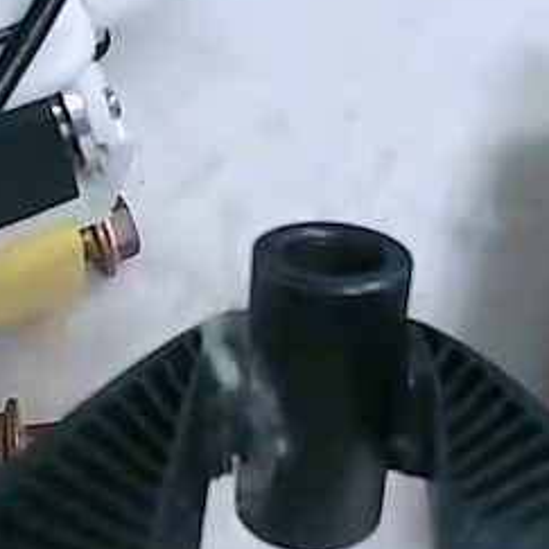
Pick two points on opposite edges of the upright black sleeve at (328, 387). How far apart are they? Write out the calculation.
Physical size: about 1.7 cm
Edge pixels: (269, 384), (404, 393)
Apparent size = sqrt((404 - 269)^2 + (393 - 384)^2) = 135 px
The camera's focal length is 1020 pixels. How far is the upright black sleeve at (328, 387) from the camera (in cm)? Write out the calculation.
Depth = focal length * physical size / apparent size = 1020 * 1.7 / 135 = 12.8 cm
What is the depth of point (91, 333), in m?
0.23
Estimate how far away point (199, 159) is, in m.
0.27
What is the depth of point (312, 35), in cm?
30.1
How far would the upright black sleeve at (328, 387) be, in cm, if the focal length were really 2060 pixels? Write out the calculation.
Depth = focal length * physical size / apparent size = 2060 * 1.7 / 135 = 25.9 cm
